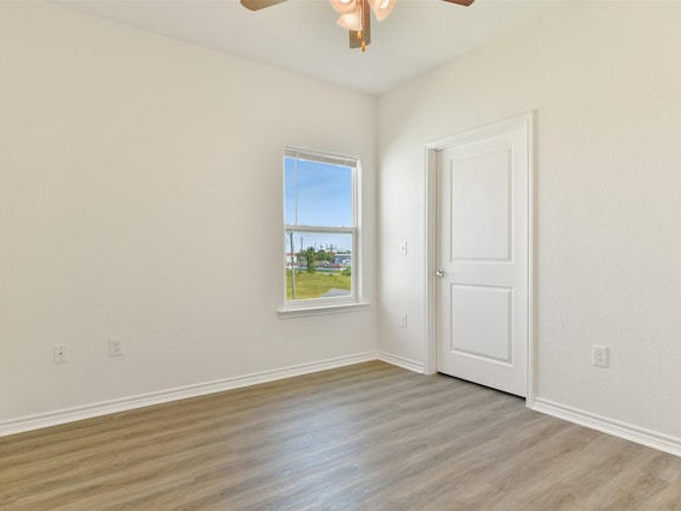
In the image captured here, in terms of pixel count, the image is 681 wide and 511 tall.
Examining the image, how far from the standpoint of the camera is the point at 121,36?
9.32 ft

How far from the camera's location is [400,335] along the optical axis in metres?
3.94

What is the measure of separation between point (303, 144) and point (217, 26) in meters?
1.12

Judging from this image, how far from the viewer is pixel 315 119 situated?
3750 millimetres

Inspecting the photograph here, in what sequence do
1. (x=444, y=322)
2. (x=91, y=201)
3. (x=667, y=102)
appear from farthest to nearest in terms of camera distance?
(x=444, y=322) > (x=91, y=201) > (x=667, y=102)

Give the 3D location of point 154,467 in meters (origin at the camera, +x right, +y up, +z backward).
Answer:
(-0.93, -1.06, -2.08)

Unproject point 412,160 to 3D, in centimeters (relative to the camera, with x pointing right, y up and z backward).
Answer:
(65, 86, -378)

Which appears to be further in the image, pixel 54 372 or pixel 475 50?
pixel 475 50

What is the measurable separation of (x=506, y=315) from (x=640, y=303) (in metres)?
0.92

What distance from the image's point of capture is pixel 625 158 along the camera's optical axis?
240 centimetres

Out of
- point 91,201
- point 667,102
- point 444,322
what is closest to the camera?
point 667,102

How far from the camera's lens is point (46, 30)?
2.59 m

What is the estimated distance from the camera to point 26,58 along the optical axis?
8.34ft

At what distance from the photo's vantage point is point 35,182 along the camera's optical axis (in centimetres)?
256

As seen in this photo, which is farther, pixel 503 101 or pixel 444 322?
pixel 444 322

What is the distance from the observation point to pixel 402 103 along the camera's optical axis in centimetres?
388

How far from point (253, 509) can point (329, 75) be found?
3.29 meters

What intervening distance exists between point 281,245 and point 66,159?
1.63 metres

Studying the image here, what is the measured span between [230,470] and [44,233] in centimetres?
185

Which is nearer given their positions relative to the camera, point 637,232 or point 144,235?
point 637,232

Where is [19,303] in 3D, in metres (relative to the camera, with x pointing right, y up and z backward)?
(-1.95, -0.29, -2.52)

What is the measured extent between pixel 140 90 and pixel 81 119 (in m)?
0.44

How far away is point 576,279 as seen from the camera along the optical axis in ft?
8.61
